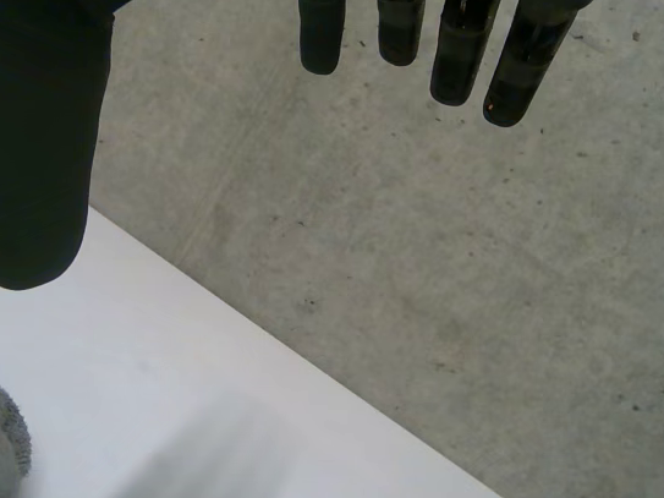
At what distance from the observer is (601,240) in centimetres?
64.1

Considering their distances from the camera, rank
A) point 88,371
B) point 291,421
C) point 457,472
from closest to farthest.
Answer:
point 88,371
point 291,421
point 457,472

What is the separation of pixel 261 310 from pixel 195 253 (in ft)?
0.45

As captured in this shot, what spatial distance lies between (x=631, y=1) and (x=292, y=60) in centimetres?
43.1

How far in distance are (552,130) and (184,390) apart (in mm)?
550

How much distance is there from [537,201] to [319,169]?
0.971ft

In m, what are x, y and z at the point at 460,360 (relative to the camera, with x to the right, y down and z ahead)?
(0.179, 0.156, 0.693)

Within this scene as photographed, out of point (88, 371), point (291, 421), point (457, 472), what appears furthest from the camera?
point (457, 472)

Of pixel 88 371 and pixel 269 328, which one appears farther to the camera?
pixel 269 328

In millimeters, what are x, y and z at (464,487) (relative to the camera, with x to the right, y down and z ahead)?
(177, 321, 667)

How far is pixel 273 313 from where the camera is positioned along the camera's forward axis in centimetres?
73.2

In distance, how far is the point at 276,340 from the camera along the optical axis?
0.72 metres

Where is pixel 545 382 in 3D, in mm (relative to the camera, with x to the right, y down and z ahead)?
(291, 181, 677)

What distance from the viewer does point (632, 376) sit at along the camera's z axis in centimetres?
65.7

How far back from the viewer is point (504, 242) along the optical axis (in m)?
0.66

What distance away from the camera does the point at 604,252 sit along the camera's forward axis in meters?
0.64

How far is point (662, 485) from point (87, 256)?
0.82m

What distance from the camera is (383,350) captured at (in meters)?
0.71

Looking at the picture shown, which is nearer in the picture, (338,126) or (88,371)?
(88,371)

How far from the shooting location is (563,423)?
2.233 ft

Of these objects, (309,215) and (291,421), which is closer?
(291,421)

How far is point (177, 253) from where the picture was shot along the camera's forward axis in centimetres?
74.7

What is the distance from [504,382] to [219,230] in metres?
0.47
